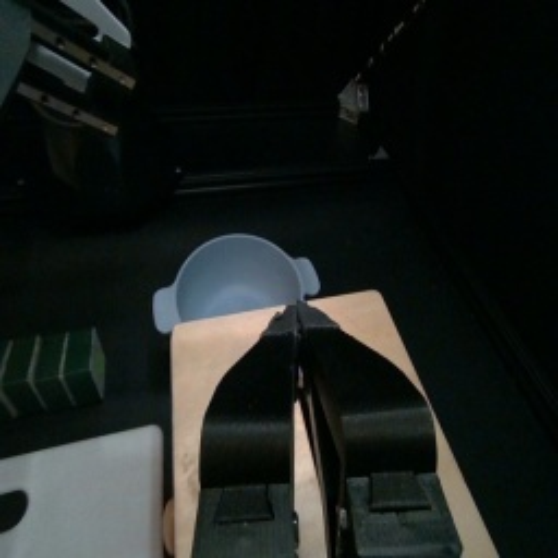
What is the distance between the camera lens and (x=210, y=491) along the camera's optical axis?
7.1 centimetres

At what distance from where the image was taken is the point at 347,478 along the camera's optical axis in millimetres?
72

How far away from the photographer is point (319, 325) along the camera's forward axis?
4.43 inches

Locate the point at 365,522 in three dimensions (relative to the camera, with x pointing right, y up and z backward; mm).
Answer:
(17, -35, -66)

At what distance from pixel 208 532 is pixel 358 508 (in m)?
0.030

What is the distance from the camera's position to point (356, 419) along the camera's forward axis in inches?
2.86

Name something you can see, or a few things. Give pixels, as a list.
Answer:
- blue-grey bowl (236,286)

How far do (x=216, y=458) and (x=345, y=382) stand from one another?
0.033m

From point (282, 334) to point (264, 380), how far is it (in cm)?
2.4

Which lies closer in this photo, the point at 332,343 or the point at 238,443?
the point at 238,443

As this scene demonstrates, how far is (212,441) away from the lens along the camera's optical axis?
0.234ft

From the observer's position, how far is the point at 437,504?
0.068 metres

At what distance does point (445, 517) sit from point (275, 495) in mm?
34

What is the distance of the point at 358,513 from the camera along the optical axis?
0.220ft

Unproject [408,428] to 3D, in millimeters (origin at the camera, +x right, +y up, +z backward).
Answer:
(28, -24, -72)

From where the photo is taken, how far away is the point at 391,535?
2.54 inches

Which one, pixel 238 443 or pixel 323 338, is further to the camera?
pixel 323 338

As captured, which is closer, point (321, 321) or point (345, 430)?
point (345, 430)
